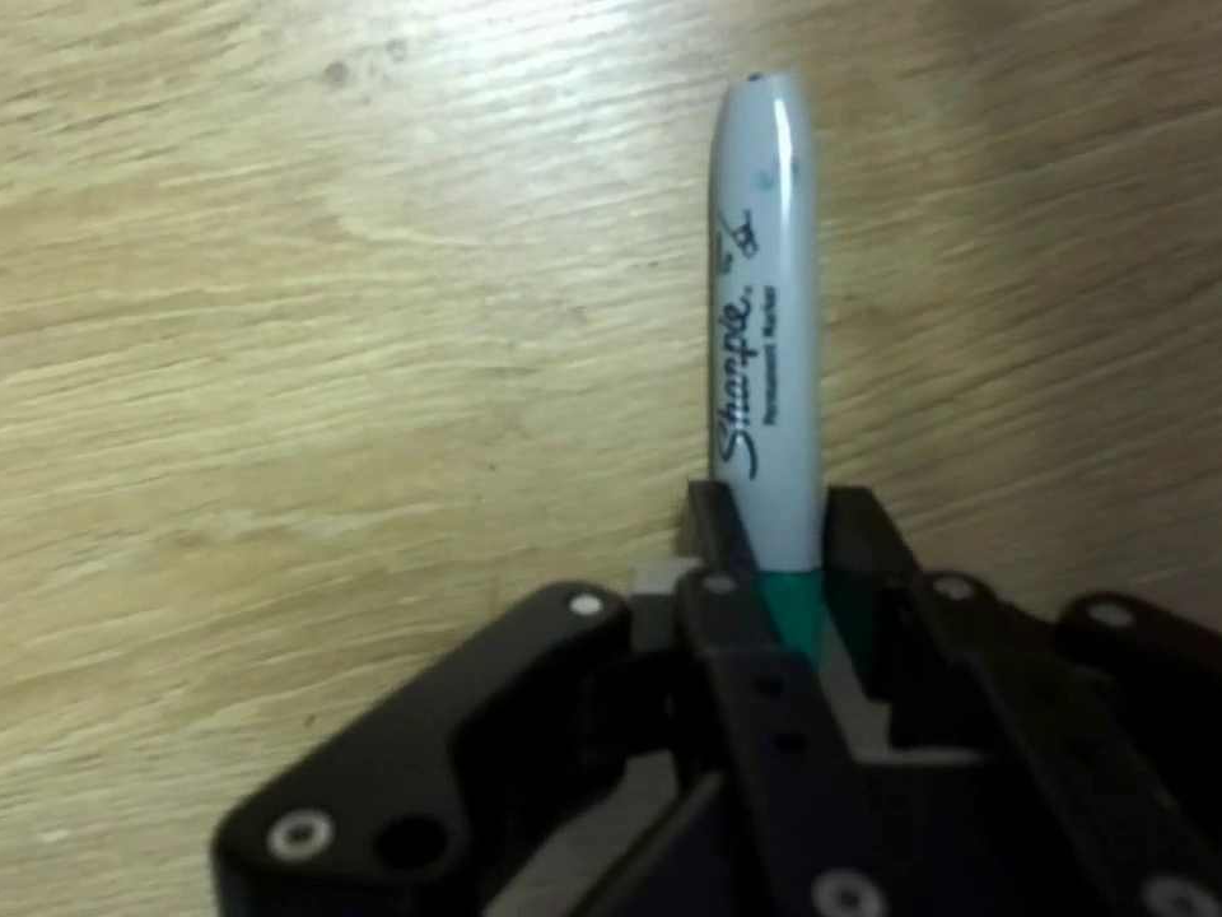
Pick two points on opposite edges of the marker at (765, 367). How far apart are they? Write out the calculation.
Actual span: about 1.9 cm
Edge pixels: (710, 369), (817, 367)
Apparent span = sqrt((817 - 710)^2 + (369 - 367)^2) = 107 px
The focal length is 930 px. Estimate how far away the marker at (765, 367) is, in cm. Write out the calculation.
Depth = focal length * actual span / apparent span = 930 * 1.9 / 107 = 16.5 cm
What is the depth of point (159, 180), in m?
0.172
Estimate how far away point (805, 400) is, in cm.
16.7
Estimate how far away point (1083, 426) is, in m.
0.189
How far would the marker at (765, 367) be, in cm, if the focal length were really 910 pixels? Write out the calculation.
Depth = focal length * actual span / apparent span = 910 * 1.9 / 107 = 16.2 cm
